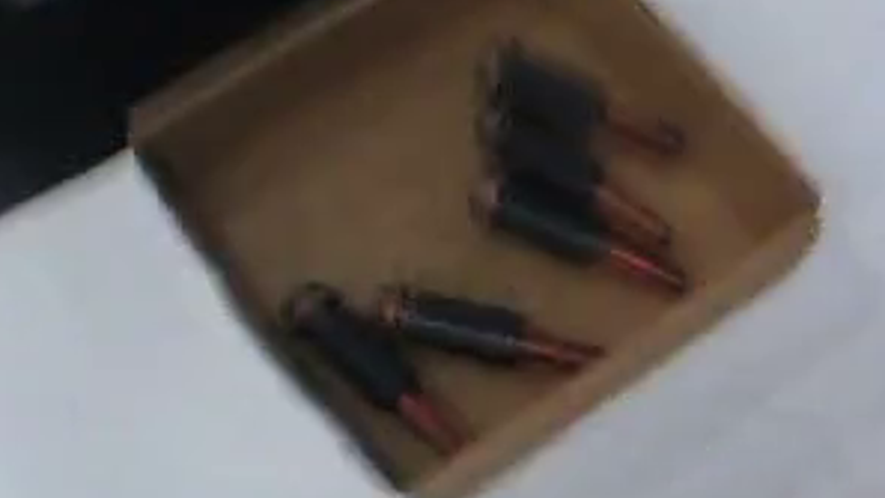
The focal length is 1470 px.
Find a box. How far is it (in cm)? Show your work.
Pixel: (329, 171)
Opposite edges: (259, 335), (677, 40)
Span in pixels = sqrt((677 - 259)**2 + (335 - 40)**2) = 512 px
Real span ~ 16.6 cm
Distance = focal length * real span / span in pixels = 1470 * 16.6 / 512 = 47.7 cm
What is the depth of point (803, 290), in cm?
47.2
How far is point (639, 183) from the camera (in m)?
0.485
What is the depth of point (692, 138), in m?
0.489
